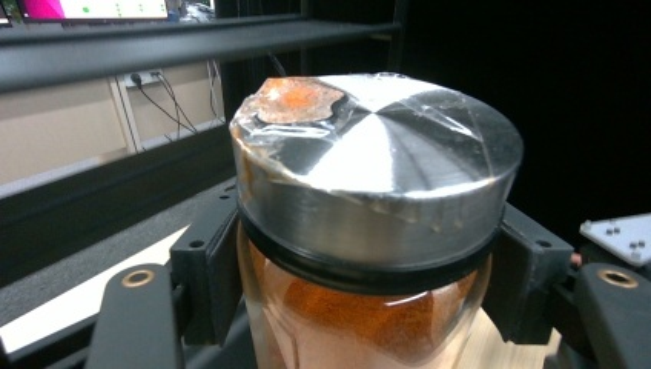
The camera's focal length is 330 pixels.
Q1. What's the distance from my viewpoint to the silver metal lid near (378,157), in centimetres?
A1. 6.1 centimetres

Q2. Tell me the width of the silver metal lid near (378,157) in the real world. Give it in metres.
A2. 0.053 metres

